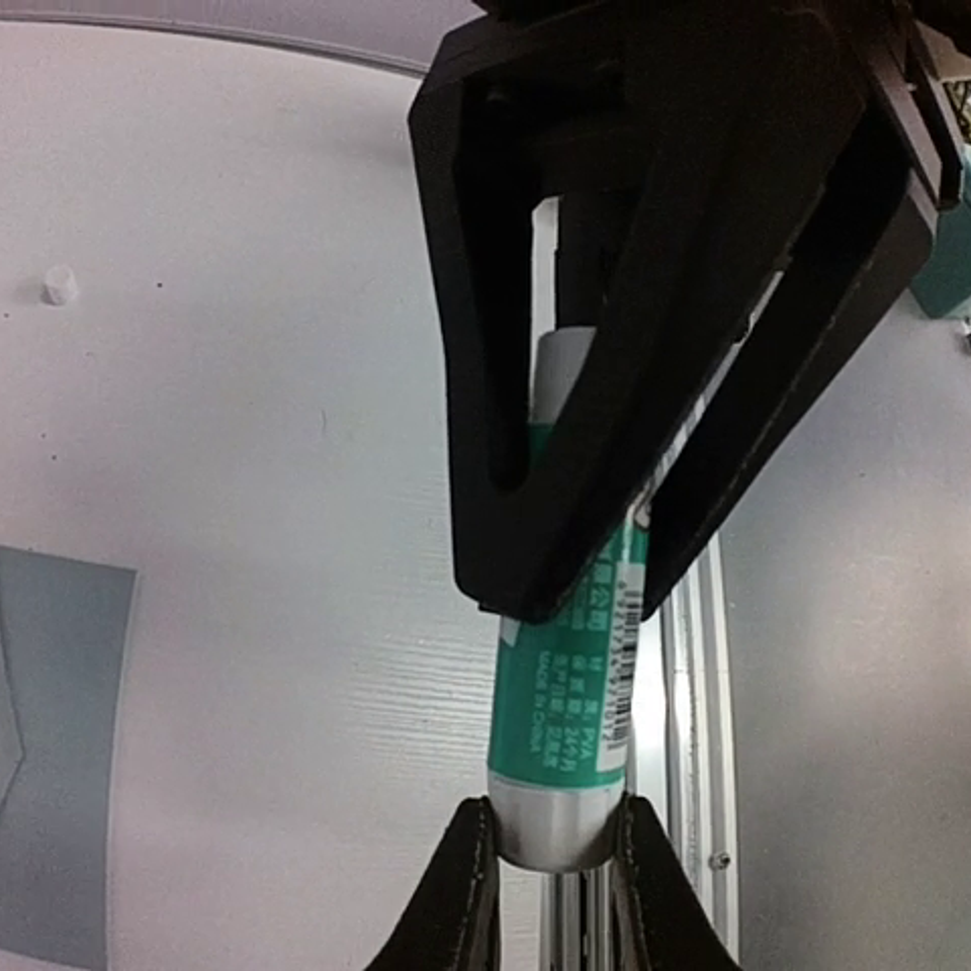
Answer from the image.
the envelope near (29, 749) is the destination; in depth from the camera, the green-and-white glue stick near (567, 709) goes farther
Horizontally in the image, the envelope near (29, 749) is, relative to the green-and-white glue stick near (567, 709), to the left.
